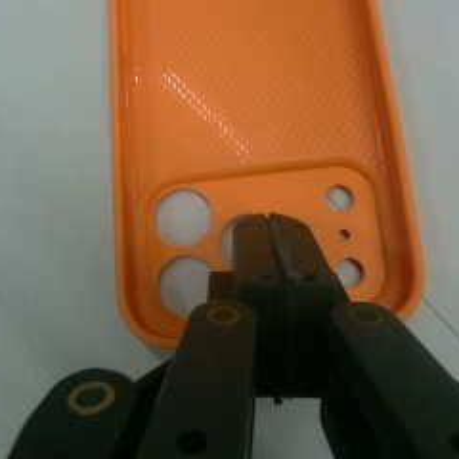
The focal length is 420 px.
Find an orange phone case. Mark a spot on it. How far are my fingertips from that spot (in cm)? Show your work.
Where the fingertips would meet: at (261, 261), depth ≈ 11.2 cm
Orange phone case: at (255, 111), depth ≈ 12.0 cm
Ahead = object depth − fingertip depth = 12.0 − 11.2 = 0.8 cm
Right of the fingertips ≈ -0.1 cm
Down from the fingertips ≈ -4.3 cm
Distance = √(ahead² + right² + down²) = √(0.8² + (-0.1)² + (-4.3)²) = 4.4 cm
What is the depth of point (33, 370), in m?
0.117
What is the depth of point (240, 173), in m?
0.118
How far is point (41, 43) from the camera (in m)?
0.132
